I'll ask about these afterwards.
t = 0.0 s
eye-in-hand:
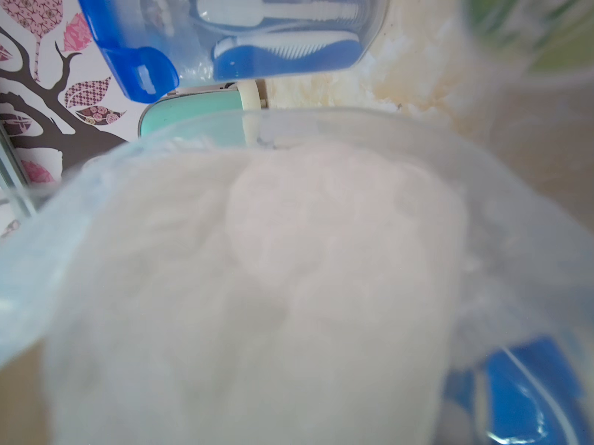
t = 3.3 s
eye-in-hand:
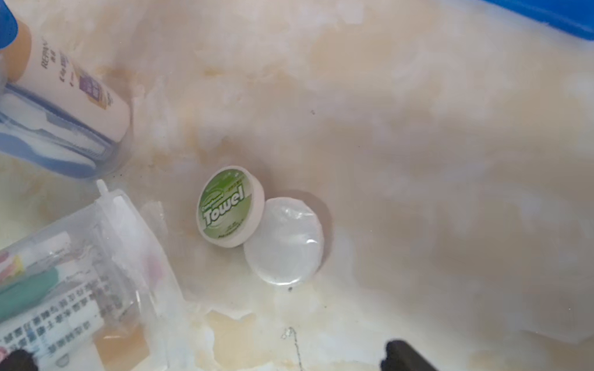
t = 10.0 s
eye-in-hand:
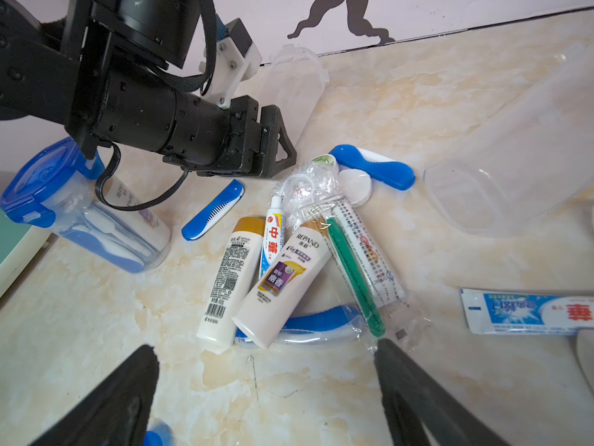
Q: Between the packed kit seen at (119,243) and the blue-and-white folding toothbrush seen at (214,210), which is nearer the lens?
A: The packed kit
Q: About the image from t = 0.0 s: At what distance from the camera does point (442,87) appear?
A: 0.121 meters
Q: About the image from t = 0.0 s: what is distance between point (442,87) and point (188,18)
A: 0.124 meters
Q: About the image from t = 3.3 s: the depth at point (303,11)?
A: 0.272 meters
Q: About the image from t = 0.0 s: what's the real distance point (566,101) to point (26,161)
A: 0.719 meters
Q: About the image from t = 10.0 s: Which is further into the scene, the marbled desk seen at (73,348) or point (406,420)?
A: The marbled desk seen at (73,348)
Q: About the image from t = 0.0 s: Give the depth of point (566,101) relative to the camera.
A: 0.083 meters
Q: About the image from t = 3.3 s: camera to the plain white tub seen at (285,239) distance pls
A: 0.229 meters
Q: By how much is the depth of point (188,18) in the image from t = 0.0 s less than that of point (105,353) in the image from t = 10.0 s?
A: 0.141 meters
